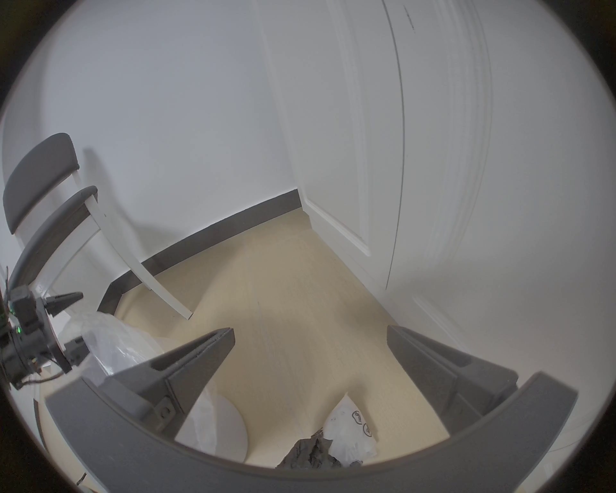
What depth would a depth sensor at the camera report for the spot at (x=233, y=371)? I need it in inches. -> 11.6 inches
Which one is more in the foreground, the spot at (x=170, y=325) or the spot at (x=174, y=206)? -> the spot at (x=170, y=325)
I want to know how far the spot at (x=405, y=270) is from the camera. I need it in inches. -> 8.1 inches
